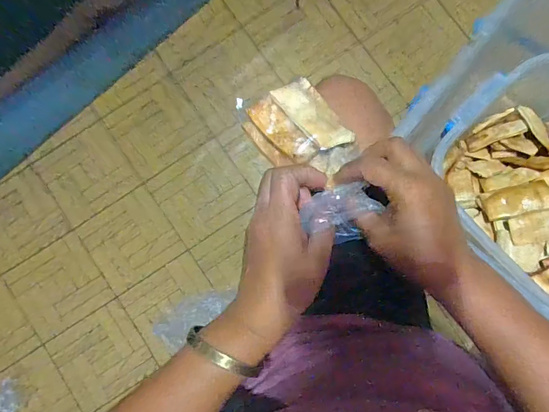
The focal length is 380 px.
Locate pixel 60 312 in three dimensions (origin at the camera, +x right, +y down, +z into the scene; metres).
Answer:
(-0.513, 0.262, 0.988)

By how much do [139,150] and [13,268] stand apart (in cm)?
42.5

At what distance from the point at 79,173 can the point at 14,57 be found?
30.6 cm

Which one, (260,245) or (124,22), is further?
(124,22)

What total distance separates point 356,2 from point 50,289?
1039 millimetres

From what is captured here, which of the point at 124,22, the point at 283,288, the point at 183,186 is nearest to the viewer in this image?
the point at 283,288

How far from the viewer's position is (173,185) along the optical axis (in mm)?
973

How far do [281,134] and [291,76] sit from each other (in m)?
0.646

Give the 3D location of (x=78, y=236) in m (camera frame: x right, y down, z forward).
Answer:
(-0.479, 0.078, 1.009)

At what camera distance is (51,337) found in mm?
988

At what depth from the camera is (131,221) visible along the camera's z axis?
0.996 metres

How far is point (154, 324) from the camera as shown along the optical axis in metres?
0.961

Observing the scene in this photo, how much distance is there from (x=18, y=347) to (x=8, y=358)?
3.6cm

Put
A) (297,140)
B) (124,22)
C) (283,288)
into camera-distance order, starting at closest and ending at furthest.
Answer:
(283,288)
(297,140)
(124,22)

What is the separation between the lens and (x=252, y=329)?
0.899ft

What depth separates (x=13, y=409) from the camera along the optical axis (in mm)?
960

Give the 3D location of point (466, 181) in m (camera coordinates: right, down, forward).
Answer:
(0.289, -0.037, 0.541)

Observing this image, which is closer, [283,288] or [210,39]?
[283,288]

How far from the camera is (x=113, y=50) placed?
3.671 feet

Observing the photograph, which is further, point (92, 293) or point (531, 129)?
point (92, 293)

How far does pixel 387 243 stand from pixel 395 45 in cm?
80.3

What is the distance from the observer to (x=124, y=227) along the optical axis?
3.259 feet

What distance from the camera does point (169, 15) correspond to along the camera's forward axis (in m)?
1.130
